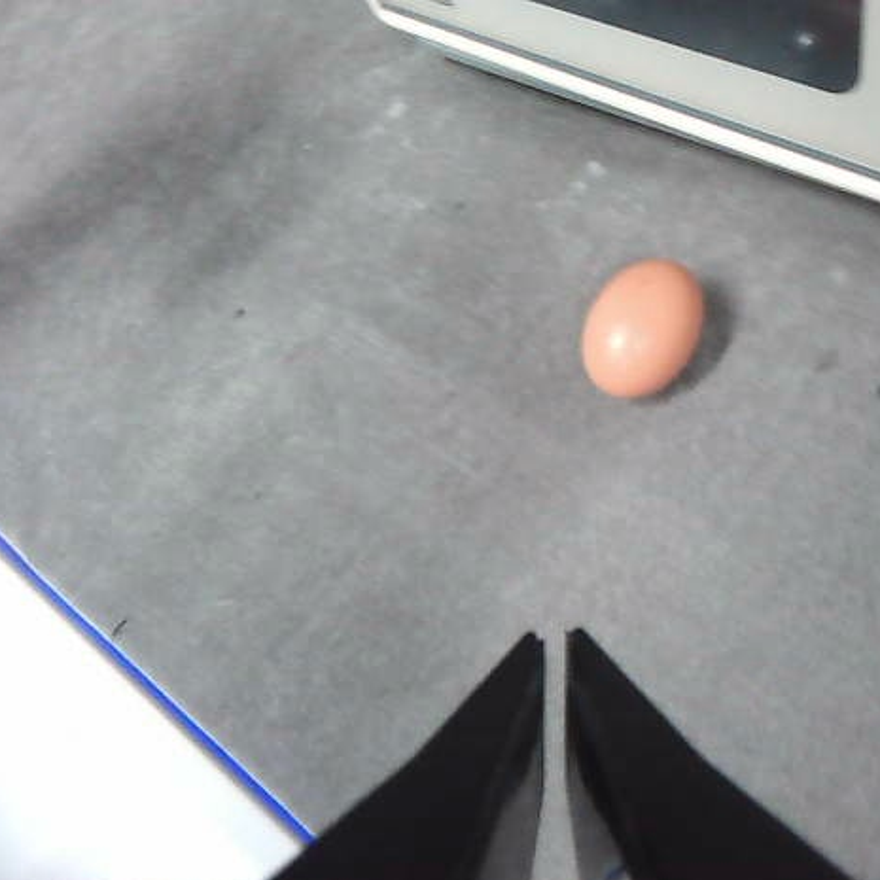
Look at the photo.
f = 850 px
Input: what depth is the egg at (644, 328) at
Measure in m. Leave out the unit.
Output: 0.32
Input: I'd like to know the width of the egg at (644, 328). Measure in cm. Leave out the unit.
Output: 5
